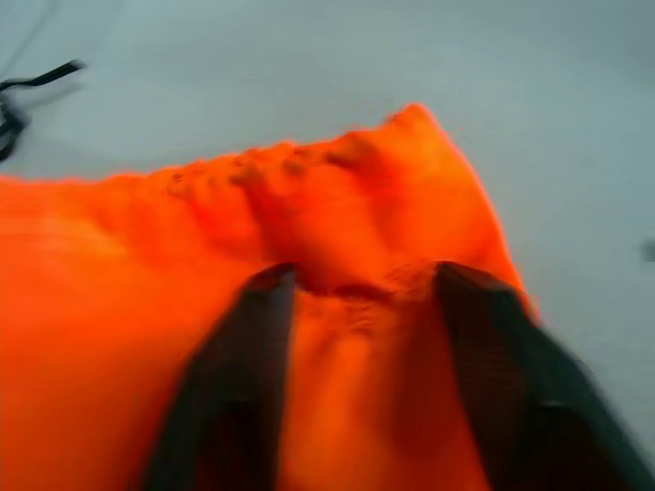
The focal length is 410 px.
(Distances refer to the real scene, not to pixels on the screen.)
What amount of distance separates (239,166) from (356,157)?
32 millimetres

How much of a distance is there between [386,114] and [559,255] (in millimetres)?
57

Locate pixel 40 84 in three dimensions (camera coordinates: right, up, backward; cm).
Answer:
(-9.2, 5.2, -12.8)

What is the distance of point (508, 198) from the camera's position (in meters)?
0.102

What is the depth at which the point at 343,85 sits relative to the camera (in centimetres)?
11.6

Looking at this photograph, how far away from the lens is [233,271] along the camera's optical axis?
0.104m

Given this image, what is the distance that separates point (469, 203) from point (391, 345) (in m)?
0.042

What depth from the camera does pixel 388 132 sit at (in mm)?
109

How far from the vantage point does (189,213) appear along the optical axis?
107 millimetres

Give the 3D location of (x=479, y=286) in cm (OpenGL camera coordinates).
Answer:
(3.0, -0.8, -8.0)

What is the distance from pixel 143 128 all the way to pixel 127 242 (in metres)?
0.034

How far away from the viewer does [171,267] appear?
0.347 ft

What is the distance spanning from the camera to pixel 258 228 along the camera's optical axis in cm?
10.5

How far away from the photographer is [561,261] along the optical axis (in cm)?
9.7

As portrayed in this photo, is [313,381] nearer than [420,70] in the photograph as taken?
Yes

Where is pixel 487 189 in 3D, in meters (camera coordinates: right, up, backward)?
(0.041, 0.014, -0.102)

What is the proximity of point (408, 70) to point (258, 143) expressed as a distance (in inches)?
1.95

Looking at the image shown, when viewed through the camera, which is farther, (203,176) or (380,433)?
(203,176)

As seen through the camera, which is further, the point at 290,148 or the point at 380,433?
the point at 290,148

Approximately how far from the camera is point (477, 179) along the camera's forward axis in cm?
10.3

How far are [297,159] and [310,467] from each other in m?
0.072
